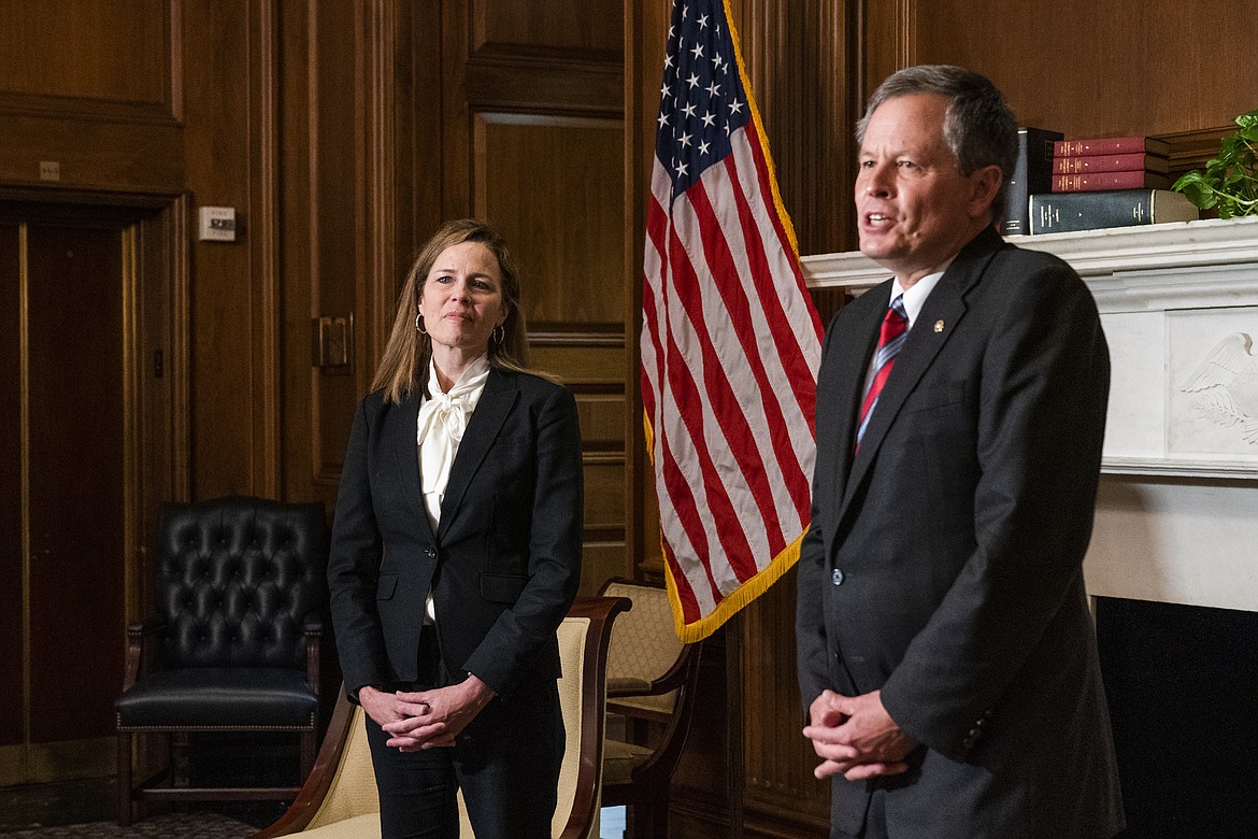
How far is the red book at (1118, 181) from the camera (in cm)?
297.5
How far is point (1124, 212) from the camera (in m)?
2.96
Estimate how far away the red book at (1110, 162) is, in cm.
296.5
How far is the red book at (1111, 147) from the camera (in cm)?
295.6
